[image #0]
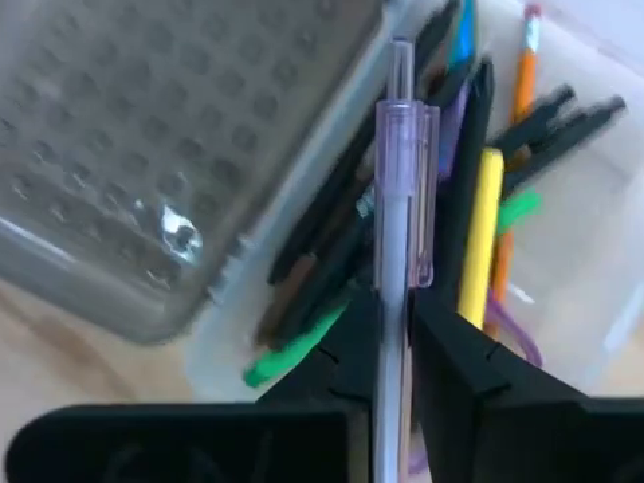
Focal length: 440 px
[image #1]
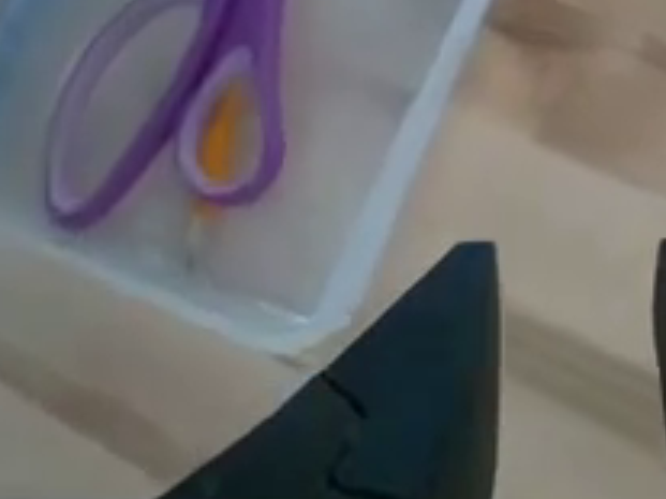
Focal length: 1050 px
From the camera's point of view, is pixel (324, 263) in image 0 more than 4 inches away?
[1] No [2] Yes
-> 2
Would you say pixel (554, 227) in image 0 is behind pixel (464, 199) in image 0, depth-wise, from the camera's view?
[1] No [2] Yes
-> 2
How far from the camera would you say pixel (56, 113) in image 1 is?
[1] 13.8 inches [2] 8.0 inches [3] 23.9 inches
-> 1
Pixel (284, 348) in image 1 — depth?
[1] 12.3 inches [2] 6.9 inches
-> 1
